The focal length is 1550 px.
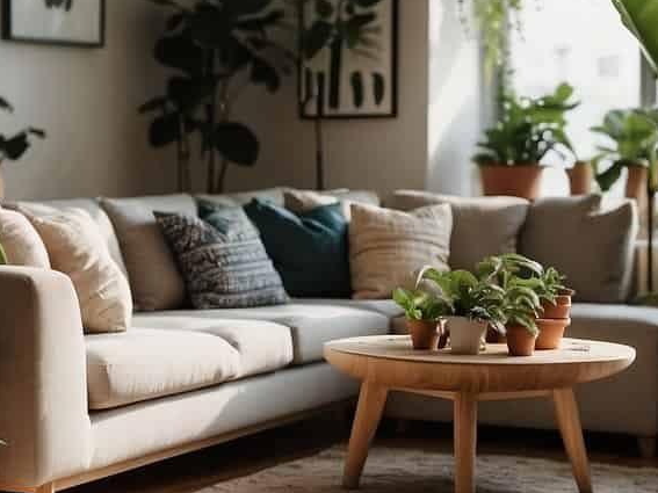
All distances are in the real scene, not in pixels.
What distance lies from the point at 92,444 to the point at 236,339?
80 cm

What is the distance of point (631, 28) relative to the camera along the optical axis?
5.55 m

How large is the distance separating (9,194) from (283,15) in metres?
1.50

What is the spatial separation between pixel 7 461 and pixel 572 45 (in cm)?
397

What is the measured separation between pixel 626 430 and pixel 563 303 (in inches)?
38.9

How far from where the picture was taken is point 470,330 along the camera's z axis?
4290 millimetres

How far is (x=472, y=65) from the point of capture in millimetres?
7042

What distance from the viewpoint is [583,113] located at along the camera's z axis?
7027 millimetres

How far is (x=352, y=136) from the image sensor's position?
688 cm

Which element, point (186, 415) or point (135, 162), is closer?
point (186, 415)

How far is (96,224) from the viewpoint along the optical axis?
16.7 feet

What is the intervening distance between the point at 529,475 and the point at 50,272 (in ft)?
5.70

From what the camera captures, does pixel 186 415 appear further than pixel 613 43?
No

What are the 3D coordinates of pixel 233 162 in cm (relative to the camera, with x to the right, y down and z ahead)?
(-43, -38, 701)

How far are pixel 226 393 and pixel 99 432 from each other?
663 millimetres

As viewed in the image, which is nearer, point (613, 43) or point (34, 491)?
point (34, 491)

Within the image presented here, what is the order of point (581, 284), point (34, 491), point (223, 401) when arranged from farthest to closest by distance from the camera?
point (581, 284), point (223, 401), point (34, 491)

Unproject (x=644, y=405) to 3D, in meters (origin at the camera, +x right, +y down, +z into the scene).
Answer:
(1.04, 0.52, 5.21)

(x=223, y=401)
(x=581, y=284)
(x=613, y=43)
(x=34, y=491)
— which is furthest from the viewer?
(x=613, y=43)

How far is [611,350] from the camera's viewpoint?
14.5 ft

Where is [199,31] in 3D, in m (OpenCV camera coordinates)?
(-0.55, -0.91, 6.52)

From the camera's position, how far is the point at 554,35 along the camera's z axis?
707 cm

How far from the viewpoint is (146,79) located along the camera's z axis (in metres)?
7.03
